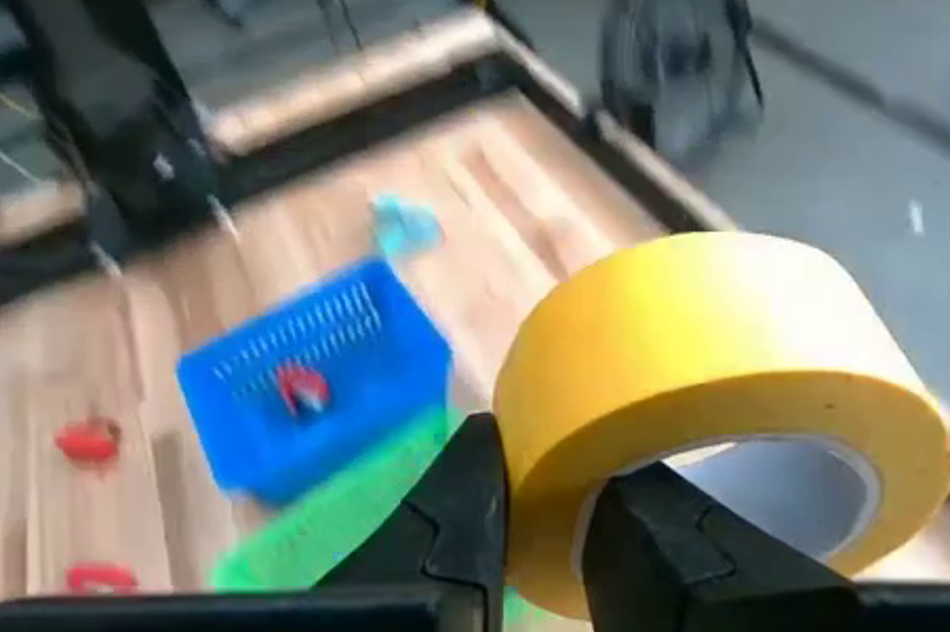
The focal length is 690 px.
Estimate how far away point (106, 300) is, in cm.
58.7
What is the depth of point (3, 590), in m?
0.422
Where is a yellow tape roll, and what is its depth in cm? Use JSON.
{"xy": [713, 342], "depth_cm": 7.9}
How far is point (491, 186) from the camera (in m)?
0.597
